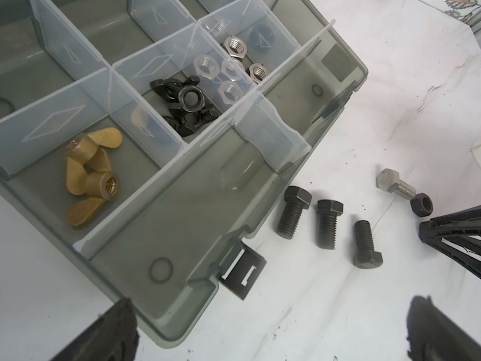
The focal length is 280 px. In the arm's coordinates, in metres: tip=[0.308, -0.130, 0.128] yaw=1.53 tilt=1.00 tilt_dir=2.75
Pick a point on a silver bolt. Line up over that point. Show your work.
Silver bolt: at (388, 181)
Where the gripper would land: (210, 310)
Error right in the image ~ 0.206 m
Error up in the image ~ 0.116 m
Image right, in the arm's axes = (cos(yaw), sin(yaw)) = (cos(1.53), sin(1.53)) = (0.041, 0.999)
Image up, in the arm's axes = (-sin(yaw), cos(yaw)) = (-0.999, 0.041)
Move = error right * image right + error up * image up = 0.206 * (0.041, 0.999) + 0.116 * (-0.999, 0.041) = (-0.107, 0.211) m
Target = tip + move = (0.308, -0.130) + (-0.107, 0.211) = (0.201, 0.081) m
Distance to move = sqrt((-0.107)**2 + 0.211**2) = 0.237 m
Lined up to begin with (within 0.02 m)? 0.237 >= 0.02, so no
